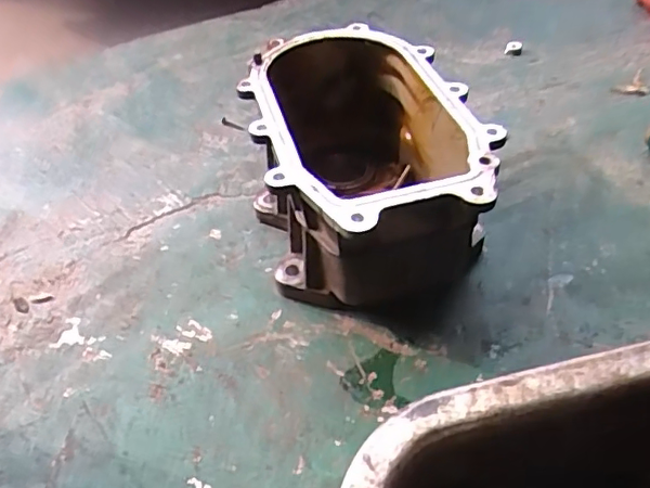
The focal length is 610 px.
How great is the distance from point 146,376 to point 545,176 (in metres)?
0.417

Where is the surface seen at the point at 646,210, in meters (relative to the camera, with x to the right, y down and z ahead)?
(0.295, -0.030, 0.564)

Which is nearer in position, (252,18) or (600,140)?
(600,140)

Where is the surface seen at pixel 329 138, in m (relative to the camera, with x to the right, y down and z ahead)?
(0.005, -0.107, 0.621)

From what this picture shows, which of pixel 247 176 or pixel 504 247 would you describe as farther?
pixel 247 176

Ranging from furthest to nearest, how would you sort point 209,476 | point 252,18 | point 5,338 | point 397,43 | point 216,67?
1. point 252,18
2. point 216,67
3. point 397,43
4. point 5,338
5. point 209,476

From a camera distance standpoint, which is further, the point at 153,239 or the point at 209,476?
the point at 153,239

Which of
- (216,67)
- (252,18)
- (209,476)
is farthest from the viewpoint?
(252,18)

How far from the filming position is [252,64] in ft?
1.757

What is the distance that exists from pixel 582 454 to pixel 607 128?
43.5cm

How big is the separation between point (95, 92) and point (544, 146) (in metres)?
0.543

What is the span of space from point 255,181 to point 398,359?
253mm

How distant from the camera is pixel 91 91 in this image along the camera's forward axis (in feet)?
2.552

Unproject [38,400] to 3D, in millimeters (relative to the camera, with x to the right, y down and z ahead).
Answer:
(-209, 114, 447)

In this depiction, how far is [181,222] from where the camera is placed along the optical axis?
1.904ft

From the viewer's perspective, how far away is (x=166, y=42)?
88.3 centimetres

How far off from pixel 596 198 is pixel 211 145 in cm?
39.6

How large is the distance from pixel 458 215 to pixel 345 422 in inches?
6.27

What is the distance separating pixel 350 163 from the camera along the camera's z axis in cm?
60.2

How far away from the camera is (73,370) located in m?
0.465

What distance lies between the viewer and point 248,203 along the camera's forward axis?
1.944ft

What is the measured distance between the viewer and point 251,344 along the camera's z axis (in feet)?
1.552

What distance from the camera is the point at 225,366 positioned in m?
0.460
